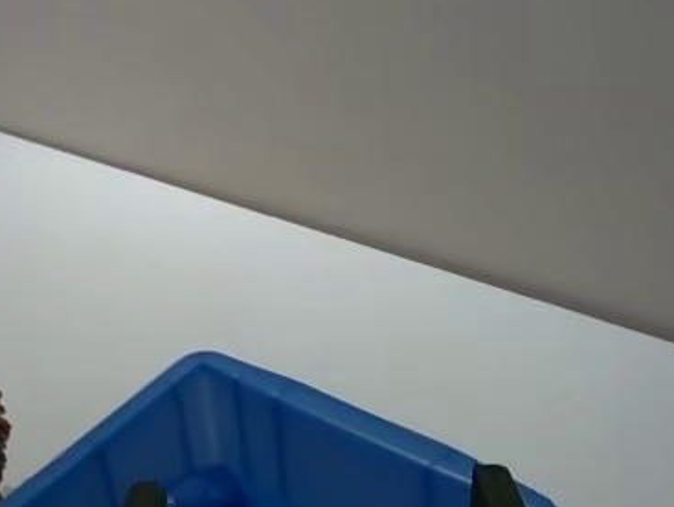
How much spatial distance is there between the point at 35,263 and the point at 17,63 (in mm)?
256

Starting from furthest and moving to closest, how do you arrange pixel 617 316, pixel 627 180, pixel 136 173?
1. pixel 136 173
2. pixel 617 316
3. pixel 627 180

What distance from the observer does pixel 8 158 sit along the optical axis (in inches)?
27.34

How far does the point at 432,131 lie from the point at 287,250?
0.460 feet

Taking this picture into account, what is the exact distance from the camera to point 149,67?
606 mm

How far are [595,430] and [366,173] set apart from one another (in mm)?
243

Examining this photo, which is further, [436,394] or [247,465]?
[436,394]

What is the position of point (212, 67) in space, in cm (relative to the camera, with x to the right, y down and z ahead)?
(-9.8, -14.4, 57.1)

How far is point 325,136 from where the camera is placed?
542 millimetres

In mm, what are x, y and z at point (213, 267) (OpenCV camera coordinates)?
(-91, 11, 534)

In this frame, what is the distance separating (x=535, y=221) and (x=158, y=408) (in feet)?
0.927

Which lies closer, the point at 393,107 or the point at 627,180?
the point at 627,180

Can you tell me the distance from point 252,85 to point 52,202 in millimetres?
210

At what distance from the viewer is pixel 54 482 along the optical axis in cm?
26.7

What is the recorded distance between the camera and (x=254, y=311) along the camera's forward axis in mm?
487

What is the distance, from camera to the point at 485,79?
1.503ft

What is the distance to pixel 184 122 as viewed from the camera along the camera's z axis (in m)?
0.614

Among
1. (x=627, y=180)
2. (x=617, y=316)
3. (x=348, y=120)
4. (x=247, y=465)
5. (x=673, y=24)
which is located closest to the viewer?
(x=247, y=465)

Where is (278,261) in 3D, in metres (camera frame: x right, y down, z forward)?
(-0.044, 0.007, 0.539)

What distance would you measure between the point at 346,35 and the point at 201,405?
0.918 feet

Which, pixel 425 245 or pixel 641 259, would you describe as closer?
pixel 641 259

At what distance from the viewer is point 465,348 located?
1.477 feet

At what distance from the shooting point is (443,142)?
492mm
